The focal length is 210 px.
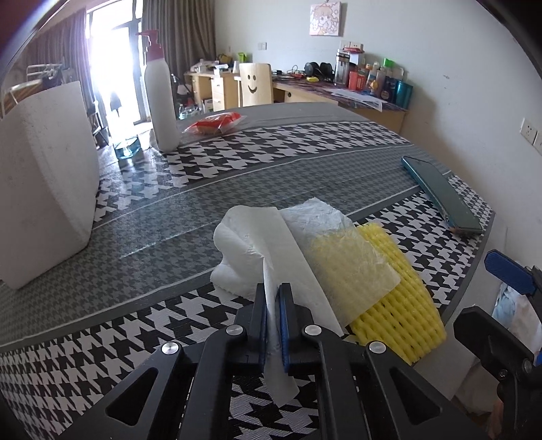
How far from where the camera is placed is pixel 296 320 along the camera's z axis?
3.37 inches

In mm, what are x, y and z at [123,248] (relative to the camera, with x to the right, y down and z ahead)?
(-130, 11, 148)

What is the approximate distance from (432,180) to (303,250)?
0.796 ft

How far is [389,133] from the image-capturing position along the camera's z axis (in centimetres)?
37.9

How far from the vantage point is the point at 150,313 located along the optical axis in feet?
0.378

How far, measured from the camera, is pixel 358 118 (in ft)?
1.385

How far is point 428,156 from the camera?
325 mm

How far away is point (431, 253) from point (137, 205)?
0.300 meters

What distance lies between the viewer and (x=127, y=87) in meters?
2.074

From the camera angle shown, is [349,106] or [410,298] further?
[349,106]

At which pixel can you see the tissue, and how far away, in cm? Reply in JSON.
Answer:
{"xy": [268, 243], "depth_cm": 12.9}

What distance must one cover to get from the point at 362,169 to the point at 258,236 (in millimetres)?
188

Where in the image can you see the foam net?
(399,304)

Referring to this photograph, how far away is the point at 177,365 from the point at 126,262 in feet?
0.397

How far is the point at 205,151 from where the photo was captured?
0.261 meters

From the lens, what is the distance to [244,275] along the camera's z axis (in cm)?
12.8

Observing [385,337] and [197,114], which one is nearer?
[385,337]

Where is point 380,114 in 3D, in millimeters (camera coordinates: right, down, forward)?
(435, -492, 657)
